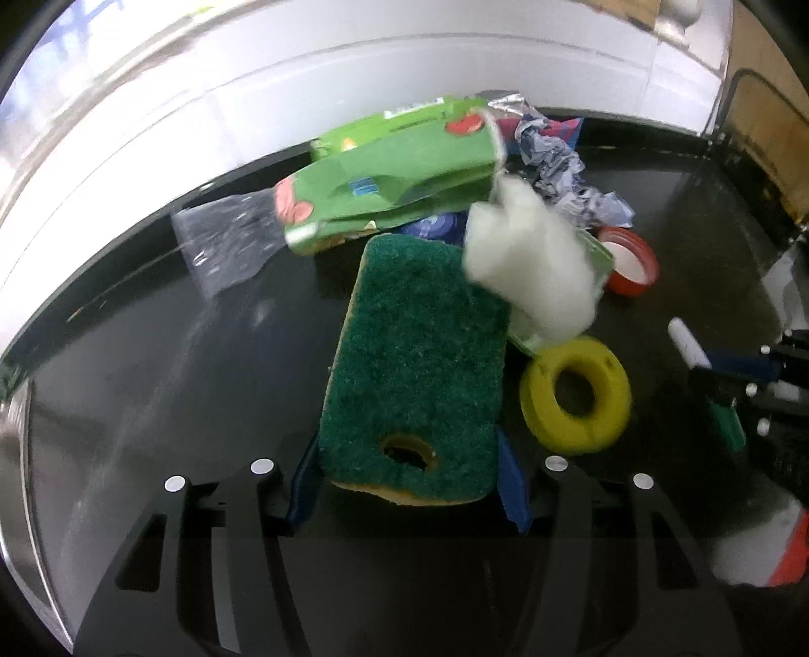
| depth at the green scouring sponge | 9.4 centimetres |
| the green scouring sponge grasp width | 5.6 centimetres |
